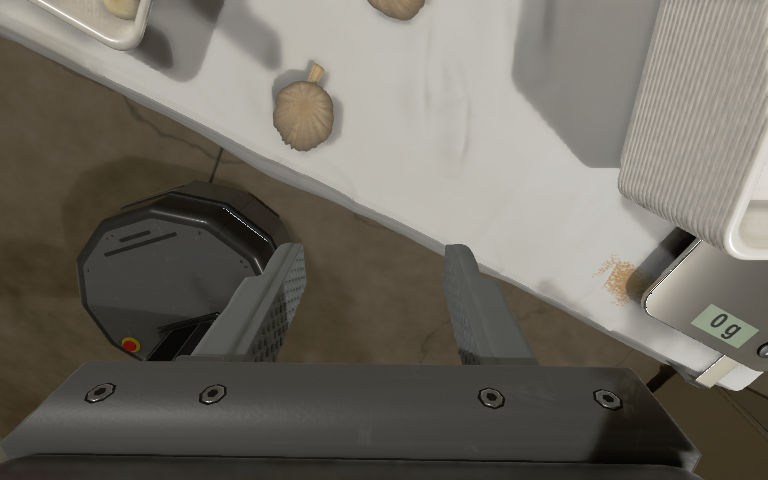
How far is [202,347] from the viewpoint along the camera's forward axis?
9.8 cm

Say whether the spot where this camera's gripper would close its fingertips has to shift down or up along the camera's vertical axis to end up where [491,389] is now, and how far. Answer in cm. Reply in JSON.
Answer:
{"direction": "down", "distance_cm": 1.7}

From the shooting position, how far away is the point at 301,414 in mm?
64

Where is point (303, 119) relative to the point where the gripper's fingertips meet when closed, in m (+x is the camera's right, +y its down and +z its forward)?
(-0.055, -0.099, 0.111)

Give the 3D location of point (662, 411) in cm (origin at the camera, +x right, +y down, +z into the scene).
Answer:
(4.8, 3.0, 6.5)

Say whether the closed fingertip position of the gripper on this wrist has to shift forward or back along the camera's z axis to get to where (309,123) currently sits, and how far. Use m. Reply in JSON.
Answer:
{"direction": "forward", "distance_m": 0.113}

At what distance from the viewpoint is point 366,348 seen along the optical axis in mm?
1332

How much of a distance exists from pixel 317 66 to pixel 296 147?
0.060m

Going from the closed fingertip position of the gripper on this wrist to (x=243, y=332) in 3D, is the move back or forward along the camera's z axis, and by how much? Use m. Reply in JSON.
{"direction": "back", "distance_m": 0.059}

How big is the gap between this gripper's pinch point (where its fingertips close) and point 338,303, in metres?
1.120

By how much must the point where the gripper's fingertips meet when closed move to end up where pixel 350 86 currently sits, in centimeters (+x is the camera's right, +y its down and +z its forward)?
(-2.1, -12.5, 11.6)

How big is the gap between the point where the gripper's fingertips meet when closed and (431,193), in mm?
163

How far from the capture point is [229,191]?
1.029 m

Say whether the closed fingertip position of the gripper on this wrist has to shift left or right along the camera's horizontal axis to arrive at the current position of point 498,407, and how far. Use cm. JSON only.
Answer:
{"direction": "right", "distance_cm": 2.4}

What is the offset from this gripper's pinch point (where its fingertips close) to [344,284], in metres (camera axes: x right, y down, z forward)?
(-0.125, 0.135, 1.060)

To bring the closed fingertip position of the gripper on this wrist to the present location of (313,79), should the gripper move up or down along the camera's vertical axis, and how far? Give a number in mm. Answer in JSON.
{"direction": "up", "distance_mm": 125}

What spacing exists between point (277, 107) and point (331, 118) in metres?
0.040

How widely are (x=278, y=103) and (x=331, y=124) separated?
4.0cm

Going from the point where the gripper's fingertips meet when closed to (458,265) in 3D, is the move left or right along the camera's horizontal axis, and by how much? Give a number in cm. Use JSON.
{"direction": "right", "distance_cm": 3.2}

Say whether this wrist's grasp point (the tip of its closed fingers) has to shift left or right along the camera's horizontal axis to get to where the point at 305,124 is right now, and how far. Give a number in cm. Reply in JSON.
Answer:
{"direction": "left", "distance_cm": 5.4}
